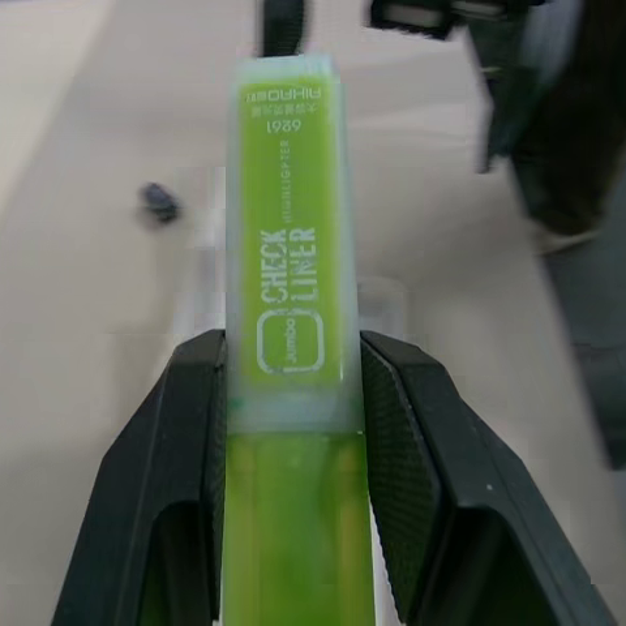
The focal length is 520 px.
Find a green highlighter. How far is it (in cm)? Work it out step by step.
Pixel: (287, 299)
Endpoints: (227, 340), (359, 340)
Size in the image = 359 - 227 = 132 px
Actual size ≈ 2.3 cm
Depth = focal length · actual size / size in the image = 520 · 2.3 / 132 = 9.1 cm
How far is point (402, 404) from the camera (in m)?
0.069
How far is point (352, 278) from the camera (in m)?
0.094
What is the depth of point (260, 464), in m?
0.084
